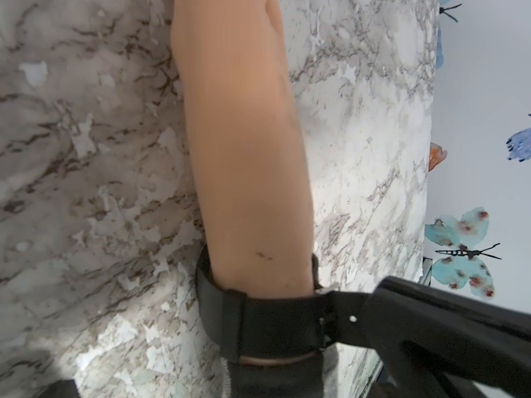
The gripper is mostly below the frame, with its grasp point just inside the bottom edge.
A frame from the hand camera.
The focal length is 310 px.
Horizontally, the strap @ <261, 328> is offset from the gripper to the right.
